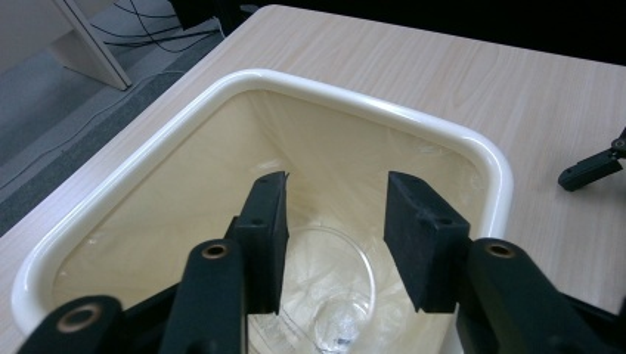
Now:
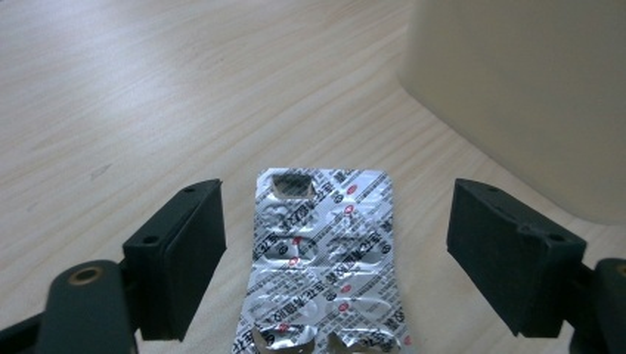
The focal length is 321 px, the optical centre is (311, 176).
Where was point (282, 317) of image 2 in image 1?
out of view
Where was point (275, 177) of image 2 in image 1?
out of view
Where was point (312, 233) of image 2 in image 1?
out of view
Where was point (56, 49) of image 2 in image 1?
out of view
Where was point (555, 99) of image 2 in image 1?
out of view
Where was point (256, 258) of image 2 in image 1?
out of view
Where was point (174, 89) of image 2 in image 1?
out of view
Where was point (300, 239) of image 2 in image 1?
out of view
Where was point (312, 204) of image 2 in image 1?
out of view
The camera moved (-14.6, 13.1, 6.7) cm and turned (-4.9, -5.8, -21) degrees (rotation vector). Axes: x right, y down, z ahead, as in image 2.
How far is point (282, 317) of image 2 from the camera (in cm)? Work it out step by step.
Same point in image 1: out of view, so can't triangulate
Estimated depth ≈ 10.9 cm
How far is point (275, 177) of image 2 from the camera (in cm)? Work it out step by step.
Same point in image 1: out of view, so can't triangulate
Estimated depth ≈ 13.6 cm
